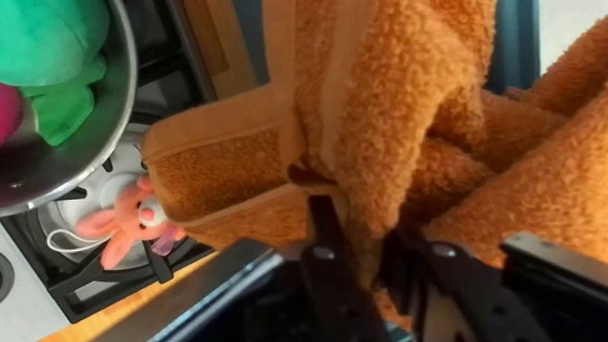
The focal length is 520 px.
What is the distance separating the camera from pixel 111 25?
8.41 inches

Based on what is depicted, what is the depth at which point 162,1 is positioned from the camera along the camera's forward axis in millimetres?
287

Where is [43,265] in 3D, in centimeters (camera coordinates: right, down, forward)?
(-15.8, 5.7, 30.9)

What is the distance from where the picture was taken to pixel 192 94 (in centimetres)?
31.5

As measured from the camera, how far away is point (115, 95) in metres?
0.223

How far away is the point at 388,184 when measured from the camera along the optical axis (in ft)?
0.464

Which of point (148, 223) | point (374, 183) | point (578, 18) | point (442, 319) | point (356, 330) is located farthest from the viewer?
point (578, 18)

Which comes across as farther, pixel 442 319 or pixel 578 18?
pixel 578 18

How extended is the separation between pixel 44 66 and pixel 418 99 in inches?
5.50

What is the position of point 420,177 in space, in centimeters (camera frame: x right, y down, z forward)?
(3.5, 0.2, 15.9)

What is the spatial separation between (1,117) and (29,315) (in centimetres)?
15.8

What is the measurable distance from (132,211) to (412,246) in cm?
19.7

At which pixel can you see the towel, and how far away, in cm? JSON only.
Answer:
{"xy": [385, 65], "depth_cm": 13.9}

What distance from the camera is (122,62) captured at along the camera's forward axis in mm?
216

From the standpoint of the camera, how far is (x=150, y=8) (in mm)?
285

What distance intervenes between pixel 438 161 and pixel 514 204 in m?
0.025

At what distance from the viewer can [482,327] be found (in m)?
0.092

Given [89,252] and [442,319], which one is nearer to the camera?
[442,319]
